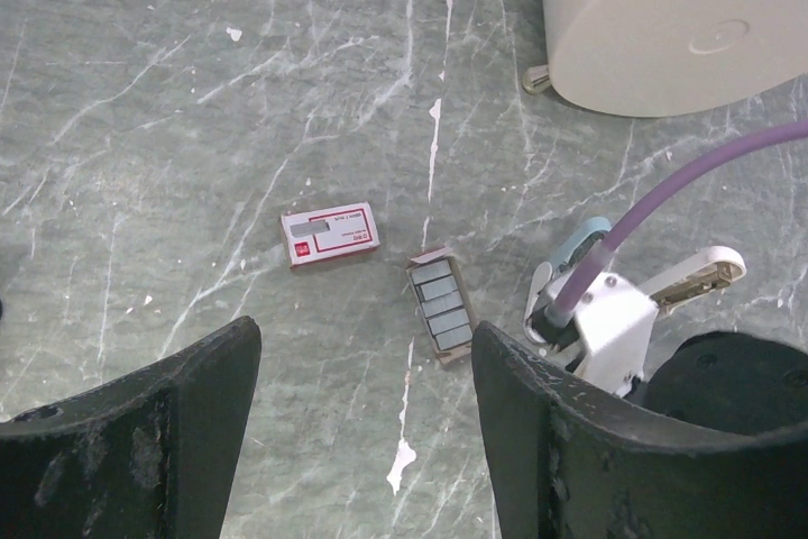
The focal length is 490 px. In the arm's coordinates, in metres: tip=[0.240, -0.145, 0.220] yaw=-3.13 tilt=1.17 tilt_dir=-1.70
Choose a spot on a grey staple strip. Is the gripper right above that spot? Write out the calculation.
Grey staple strip: pixel (449, 302)
Spot straight below the gripper: (278, 369)
Error right in the image ≈ 0.130 m
Error up in the image ≈ 0.056 m
Image right, in the arm's axes = (cos(yaw), sin(yaw)) = (cos(-3.13), sin(-3.13)) = (-1.000, -0.012)
Image up, in the arm's axes = (-sin(yaw), cos(yaw)) = (0.012, -1.000)
Move = error right × image right + error up × image up = 0.130 × (-1.000, -0.012) + 0.056 × (0.012, -1.000) = (-0.129, -0.058) m
Goal = tip + move = (0.240, -0.145) + (-0.129, -0.058) = (0.111, -0.203) m
Length of the move = √((-0.129)² + (-0.058)²) = 0.141 m
Lined up (within 0.02 m)? 0.141 ≥ 0.02, so no
